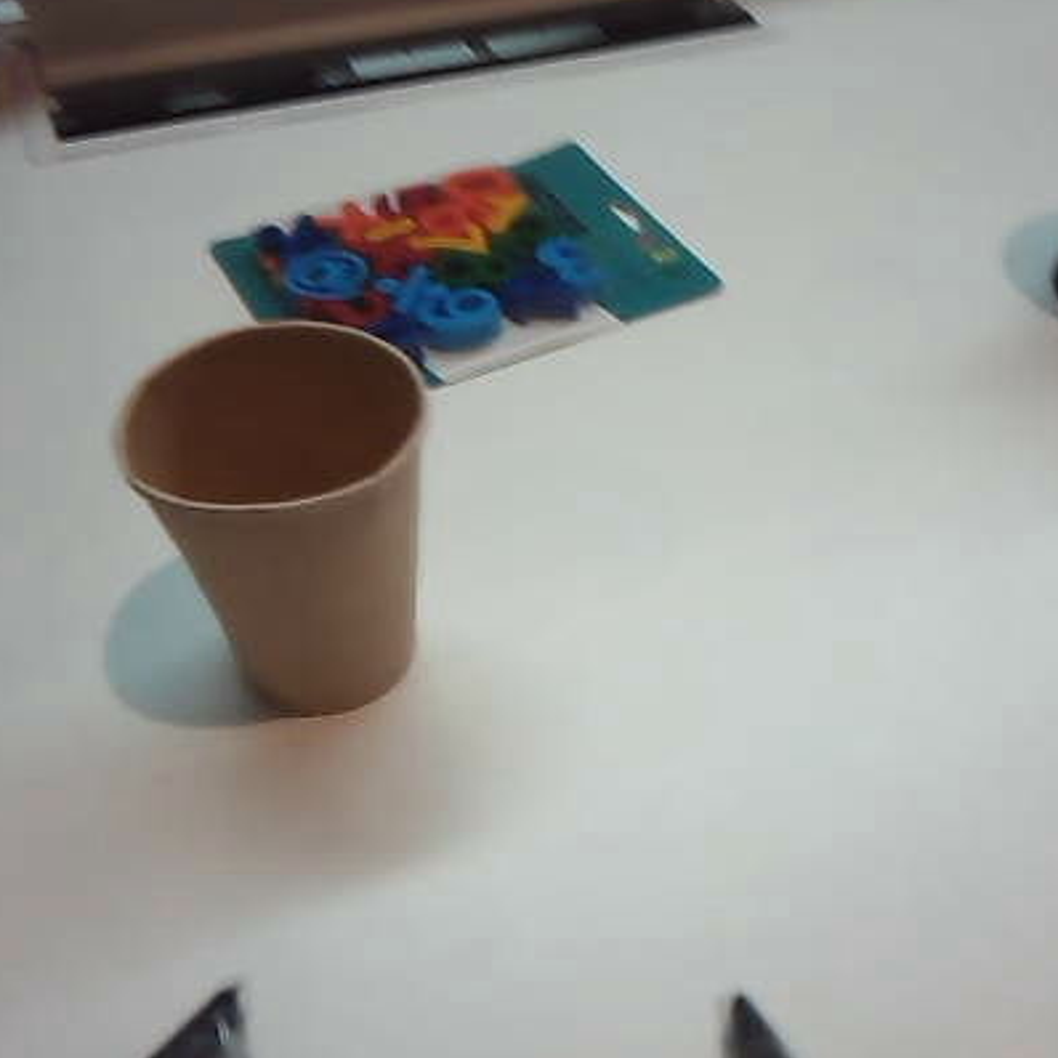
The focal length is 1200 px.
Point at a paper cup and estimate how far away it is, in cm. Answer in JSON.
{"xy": [288, 543], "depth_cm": 28.8}
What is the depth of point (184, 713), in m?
0.35
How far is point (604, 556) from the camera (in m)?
0.40
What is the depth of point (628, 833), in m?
0.33
